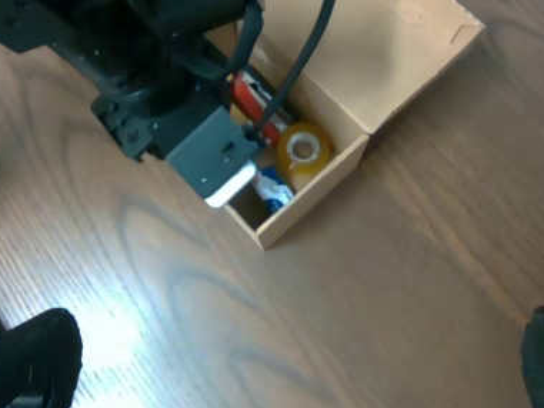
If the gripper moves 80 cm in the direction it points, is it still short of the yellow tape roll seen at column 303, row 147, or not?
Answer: Nope
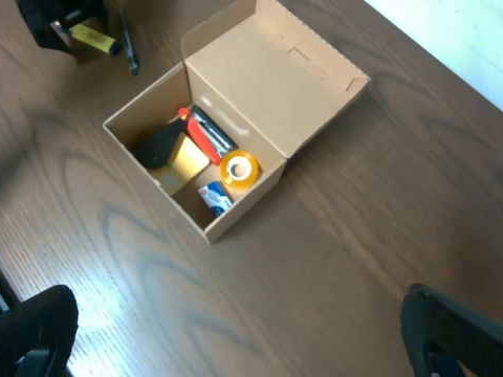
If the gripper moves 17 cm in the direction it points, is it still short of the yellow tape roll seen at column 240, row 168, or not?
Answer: Yep
